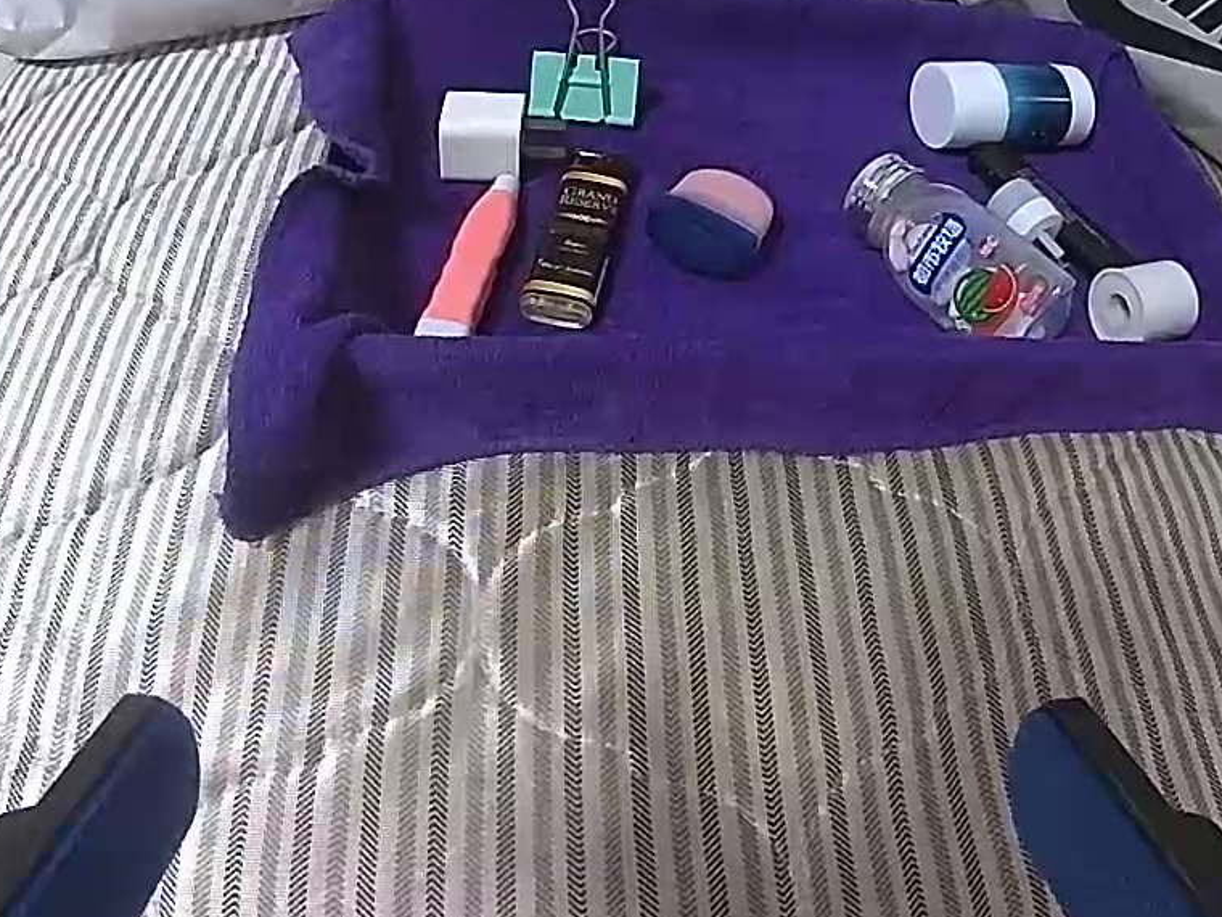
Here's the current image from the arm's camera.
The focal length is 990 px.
**Question:** From the camera's view, is it untrue that the white cap at (1018, 200) is not to the left of the rounded pink-and-navy eraser?
A) yes B) no
**Answer:** B)

**Question:** Shifting my gaze from the white cap at (1018, 200) to the mint binder clip in this shot, do my eyes move left or right?
A) right B) left
**Answer:** B)

**Question:** From the camera's angle, does the mint binder clip head right if it's pushed away from the white-and-teal cylinder at (1004, 105)?
A) yes B) no
**Answer:** B)

**Question:** Moving sideways, through which edge could the short white roll leave the frame after the shorter trip: left or right?
A) right B) left
**Answer:** A)

**Question:** Would moving the slim coral tube rightward in the camera view bring it horizontally closer to the rounded pink-and-navy eraser?
A) yes B) no
**Answer:** A)

**Question:** Drawing a vertical line through the white-and-teal cylinder at (1004, 105), how many of the white cube plug and the white-and-teal cylinder at (1004, 105) lie strictly to its right in the picture: none or one?
A) none B) one
**Answer:** A)

